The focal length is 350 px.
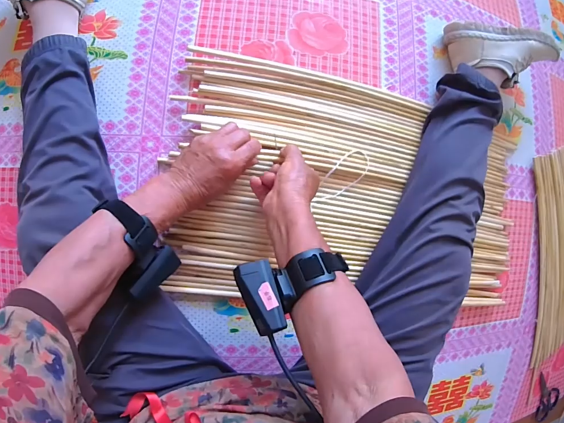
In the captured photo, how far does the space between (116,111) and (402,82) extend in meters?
0.441

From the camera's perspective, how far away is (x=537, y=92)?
59.6 centimetres

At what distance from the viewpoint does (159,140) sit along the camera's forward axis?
457 mm

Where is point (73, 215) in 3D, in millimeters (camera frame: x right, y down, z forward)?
(-224, 4, 329)

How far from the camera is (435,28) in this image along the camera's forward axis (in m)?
0.524

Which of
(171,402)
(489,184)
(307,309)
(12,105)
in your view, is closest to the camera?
(307,309)

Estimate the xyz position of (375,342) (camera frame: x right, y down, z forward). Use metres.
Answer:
(0.080, 0.111, 0.275)

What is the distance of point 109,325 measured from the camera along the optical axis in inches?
13.59

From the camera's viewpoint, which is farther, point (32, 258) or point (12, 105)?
point (12, 105)

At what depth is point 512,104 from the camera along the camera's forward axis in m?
0.572

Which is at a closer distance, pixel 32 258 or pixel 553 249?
pixel 32 258

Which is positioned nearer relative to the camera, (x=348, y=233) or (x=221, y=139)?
(x=221, y=139)

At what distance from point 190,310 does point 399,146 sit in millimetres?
399

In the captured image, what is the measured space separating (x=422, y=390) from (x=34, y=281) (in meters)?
0.483

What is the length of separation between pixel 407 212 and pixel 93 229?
0.393 m

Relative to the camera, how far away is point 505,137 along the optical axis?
569 millimetres

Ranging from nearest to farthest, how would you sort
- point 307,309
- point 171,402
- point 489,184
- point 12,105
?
point 307,309
point 171,402
point 12,105
point 489,184

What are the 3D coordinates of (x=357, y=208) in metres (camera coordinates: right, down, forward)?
(0.110, -0.004, 0.504)

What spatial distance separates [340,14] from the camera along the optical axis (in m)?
0.490

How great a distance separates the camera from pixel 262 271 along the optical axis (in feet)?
1.068

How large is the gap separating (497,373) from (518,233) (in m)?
0.307

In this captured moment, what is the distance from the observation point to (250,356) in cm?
49.5

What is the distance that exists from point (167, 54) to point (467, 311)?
0.662 metres
